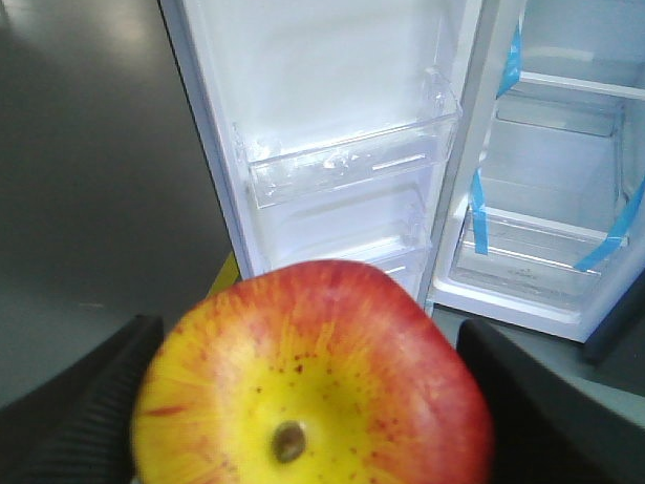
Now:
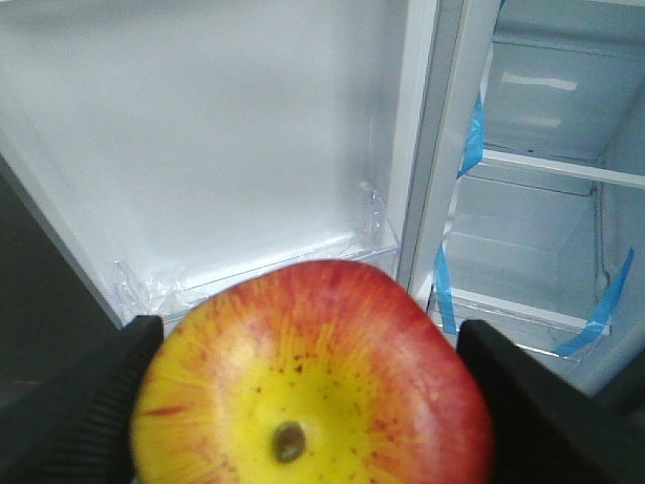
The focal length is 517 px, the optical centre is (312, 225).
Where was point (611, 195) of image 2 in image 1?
[630, 132]
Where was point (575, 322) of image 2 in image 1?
[597, 235]
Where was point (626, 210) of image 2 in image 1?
[644, 138]
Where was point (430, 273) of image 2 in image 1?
[466, 195]
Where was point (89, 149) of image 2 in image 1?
[232, 12]
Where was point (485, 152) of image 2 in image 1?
[522, 73]
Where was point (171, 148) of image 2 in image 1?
[288, 19]
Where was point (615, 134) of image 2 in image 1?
[635, 78]
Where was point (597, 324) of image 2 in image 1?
[616, 238]
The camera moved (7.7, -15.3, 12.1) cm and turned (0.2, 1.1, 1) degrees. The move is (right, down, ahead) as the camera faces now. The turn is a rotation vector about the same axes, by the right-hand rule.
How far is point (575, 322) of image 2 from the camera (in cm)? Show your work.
Match in image 1: (597, 235)
Lens distortion: small
Corrected for the turn = (597, 235) rotated by (-0.2, -1.1, -1) degrees = (584, 232)
Shift in y = 232 − 322 = -90 px
Pixels from centre = 232 − 225 = 7 px
Depth = (focal length × move down − pixels from centre × move ahead) ÷ shift = (517 × (-15.3) − 7 × 12.1) ÷ (-90) = (-7910.1 − 84.7) ÷ (-90) = -7994.8 ÷ (-90) = 88.8 cm
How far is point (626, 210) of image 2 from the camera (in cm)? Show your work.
Match in image 1: (644, 138)
Lens distortion: small
Corrected for the turn = (644, 138) rotated by (-0.2, -1.1, -1) degrees = (628, 135)
Shift in y = 135 − 210 = -75 px
Pixels from centre = 135 − 225 = -90 px
Depth = (focal length × move down − pixels from centre × move ahead) ÷ shift = (517 × (-15.3) − (-90) × 12.1) ÷ (-75) = (-7910.1 − (-1089)) ÷ (-75) = -6821.1 ÷ (-75) = 90.9 cm
